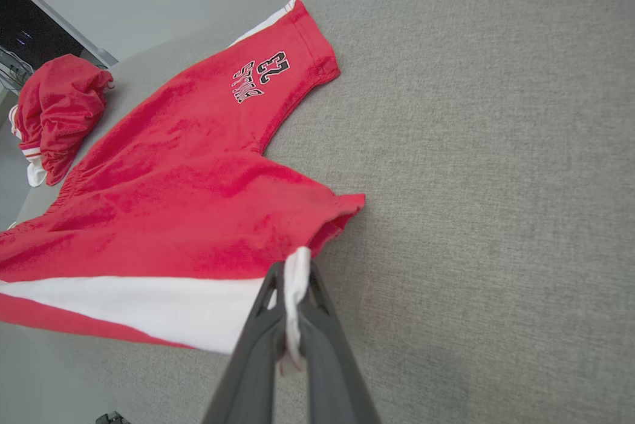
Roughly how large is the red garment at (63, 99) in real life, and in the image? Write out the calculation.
Physical size ≈ 17.1 cm
Edge pixels: (28, 157), (87, 61)
Size in the image = √((87 − 28)² + (157 − 61)²) = 113 px
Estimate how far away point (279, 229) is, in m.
0.19
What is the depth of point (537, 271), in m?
0.14
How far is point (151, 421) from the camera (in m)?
0.22
